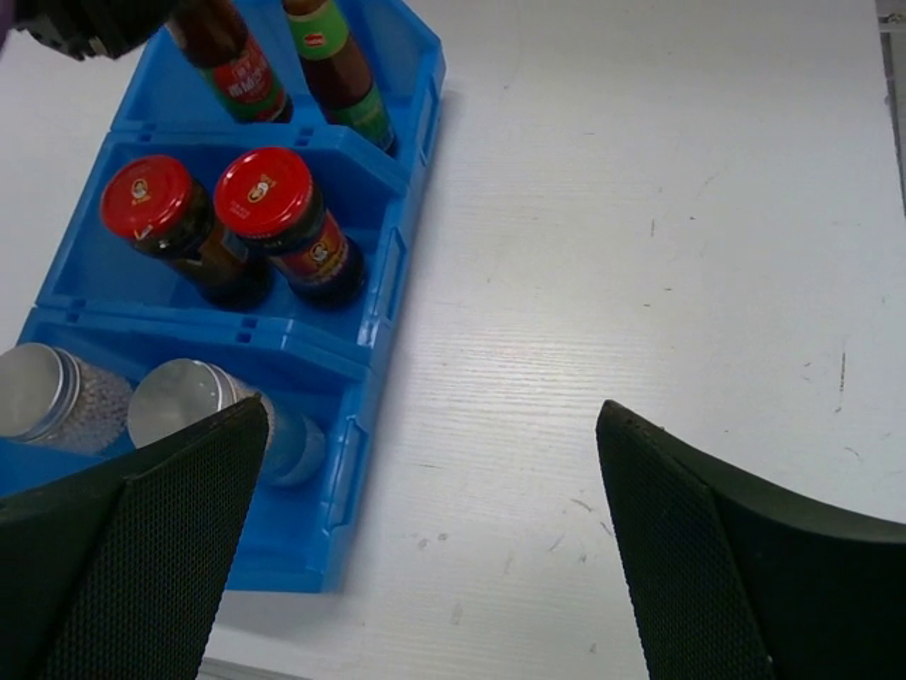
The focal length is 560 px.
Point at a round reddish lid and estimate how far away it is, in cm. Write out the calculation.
Pixel: (146, 197)
Opposite edges: (109, 230), (183, 166)
Span in pixels = sqrt((183 - 109)**2 + (230 - 166)**2) = 98 px
Real span ~ 6.5 cm
Depth = focal length * real span / span in pixels = 560 * 6.5 / 98 = 37.1 cm
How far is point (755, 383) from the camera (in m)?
0.402
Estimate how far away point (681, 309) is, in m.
0.429
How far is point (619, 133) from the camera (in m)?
0.492
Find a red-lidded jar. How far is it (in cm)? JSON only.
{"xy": [269, 199], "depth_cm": 35.5}
